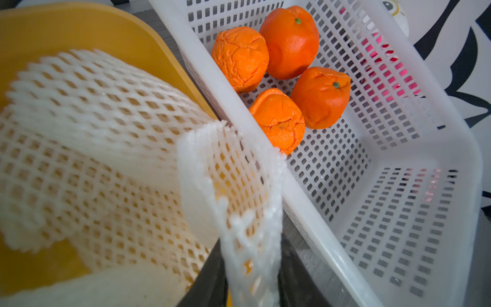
What's the fingertip-to-target distance if the target is the yellow tub at (66, 26) in cm? Round it. Answer: about 18 centimeters
